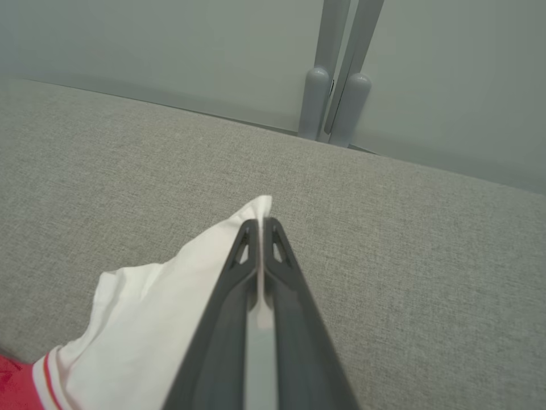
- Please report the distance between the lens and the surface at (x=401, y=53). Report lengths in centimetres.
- 42.7 centimetres.
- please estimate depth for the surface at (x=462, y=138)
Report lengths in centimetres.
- 52.3 centimetres.
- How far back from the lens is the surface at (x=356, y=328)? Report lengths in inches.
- 6.8 inches.
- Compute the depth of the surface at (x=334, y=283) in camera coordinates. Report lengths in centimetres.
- 18.5 centimetres.
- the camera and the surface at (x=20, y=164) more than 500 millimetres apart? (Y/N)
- N.
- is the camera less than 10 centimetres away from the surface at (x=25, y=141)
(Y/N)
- N.
